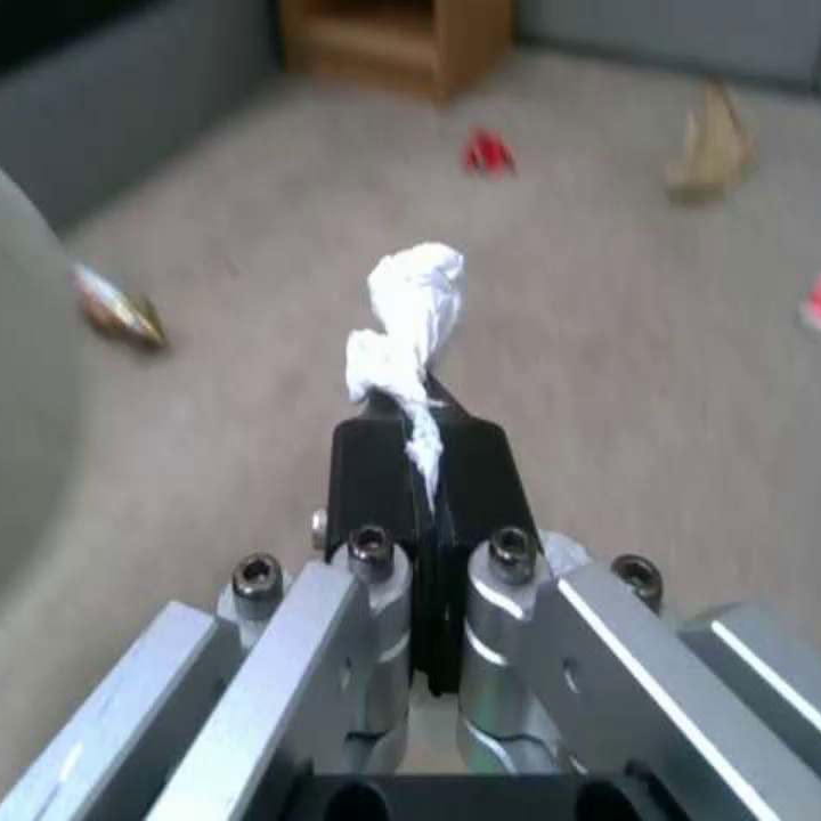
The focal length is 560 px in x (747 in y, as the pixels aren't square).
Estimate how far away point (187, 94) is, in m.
1.07
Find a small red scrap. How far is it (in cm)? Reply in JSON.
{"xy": [489, 155], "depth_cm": 95.2}
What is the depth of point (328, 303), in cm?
75.5
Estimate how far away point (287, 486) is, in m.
0.57
